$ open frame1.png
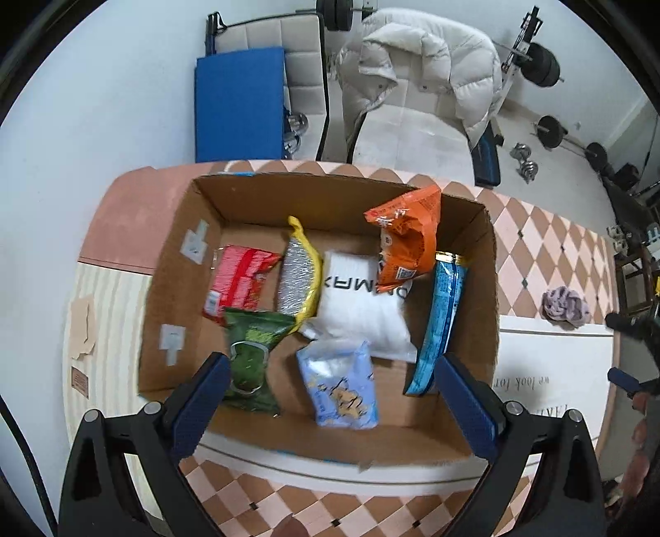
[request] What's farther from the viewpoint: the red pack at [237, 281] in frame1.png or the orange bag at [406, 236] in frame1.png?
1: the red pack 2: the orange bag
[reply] 1: the red pack
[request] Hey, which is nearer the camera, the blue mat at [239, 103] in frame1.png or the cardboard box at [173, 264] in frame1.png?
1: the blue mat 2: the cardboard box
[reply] 2: the cardboard box
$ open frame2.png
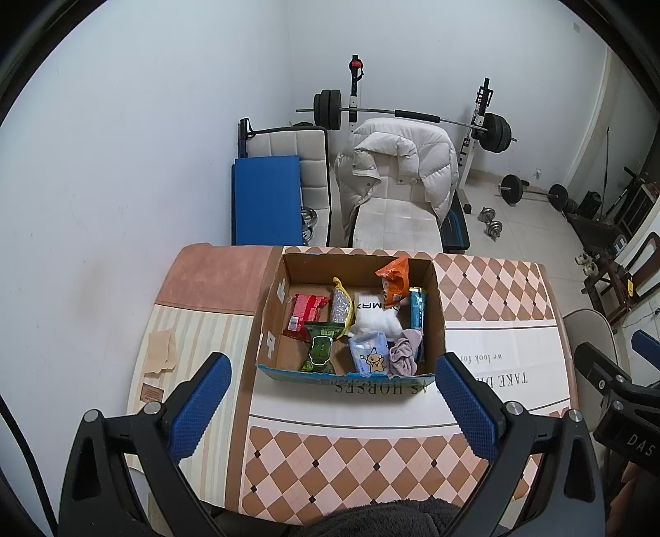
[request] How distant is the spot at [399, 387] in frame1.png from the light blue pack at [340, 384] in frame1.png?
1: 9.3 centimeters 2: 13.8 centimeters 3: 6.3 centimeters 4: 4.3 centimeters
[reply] 1: 9.3 centimeters
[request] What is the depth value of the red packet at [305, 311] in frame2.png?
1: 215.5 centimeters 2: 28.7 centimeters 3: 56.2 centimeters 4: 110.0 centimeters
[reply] 3: 56.2 centimeters
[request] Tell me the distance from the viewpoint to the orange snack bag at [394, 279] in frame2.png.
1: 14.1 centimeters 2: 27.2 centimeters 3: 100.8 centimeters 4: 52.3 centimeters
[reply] 4: 52.3 centimeters
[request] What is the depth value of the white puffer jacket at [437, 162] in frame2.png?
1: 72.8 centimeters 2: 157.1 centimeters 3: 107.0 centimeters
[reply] 3: 107.0 centimeters
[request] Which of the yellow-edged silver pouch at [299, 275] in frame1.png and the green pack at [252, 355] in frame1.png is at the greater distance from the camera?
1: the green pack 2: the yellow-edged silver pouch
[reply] 2: the yellow-edged silver pouch
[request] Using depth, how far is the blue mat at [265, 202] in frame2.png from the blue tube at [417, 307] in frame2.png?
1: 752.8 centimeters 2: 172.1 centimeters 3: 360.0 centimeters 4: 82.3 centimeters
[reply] 4: 82.3 centimeters
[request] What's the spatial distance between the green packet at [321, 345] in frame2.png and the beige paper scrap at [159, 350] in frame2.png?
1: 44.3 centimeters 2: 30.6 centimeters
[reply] 1: 44.3 centimeters
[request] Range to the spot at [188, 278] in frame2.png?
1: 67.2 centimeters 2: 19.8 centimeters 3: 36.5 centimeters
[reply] 1: 67.2 centimeters
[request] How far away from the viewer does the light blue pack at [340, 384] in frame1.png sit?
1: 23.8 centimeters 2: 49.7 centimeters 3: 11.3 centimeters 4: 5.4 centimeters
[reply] 1: 23.8 centimeters
